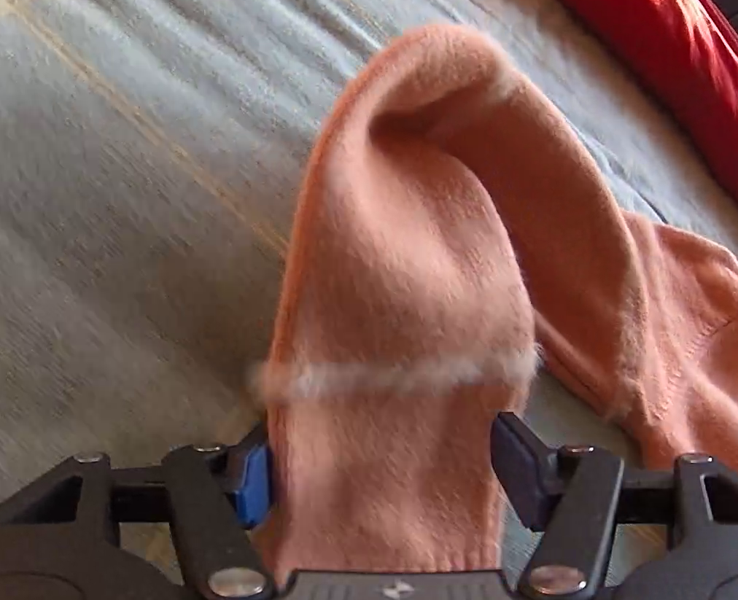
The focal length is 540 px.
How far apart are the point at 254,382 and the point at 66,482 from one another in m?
0.076

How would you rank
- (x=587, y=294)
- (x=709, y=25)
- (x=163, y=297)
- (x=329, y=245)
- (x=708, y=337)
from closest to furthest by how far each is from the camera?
(x=329, y=245)
(x=163, y=297)
(x=587, y=294)
(x=708, y=337)
(x=709, y=25)

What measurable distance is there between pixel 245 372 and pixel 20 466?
7.1cm

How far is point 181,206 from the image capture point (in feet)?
0.529

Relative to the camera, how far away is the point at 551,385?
225mm

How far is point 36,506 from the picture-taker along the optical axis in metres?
0.076

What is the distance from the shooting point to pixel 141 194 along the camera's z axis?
155 mm

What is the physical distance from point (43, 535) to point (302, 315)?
0.078m

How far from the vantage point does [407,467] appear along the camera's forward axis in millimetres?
149

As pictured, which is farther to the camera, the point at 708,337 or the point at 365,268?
the point at 708,337

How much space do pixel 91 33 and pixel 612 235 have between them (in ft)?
0.738

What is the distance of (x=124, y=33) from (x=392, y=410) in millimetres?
162

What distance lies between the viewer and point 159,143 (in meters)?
0.164

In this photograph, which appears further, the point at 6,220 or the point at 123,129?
the point at 123,129

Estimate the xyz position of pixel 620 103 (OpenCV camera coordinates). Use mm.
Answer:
(224, -176, 430)

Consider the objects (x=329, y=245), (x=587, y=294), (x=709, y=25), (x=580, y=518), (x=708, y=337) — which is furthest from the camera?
(x=709, y=25)

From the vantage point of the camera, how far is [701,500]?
0.234 ft

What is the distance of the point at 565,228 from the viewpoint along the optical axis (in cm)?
21.6

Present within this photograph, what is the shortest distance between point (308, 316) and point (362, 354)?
0.018 m

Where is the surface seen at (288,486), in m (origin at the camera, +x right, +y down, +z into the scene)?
(-0.020, 0.045, 0.126)

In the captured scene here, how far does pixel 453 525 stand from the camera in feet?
0.513

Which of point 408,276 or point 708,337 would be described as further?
point 708,337

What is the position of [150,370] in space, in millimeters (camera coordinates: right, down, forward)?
(-59, 19, 139)
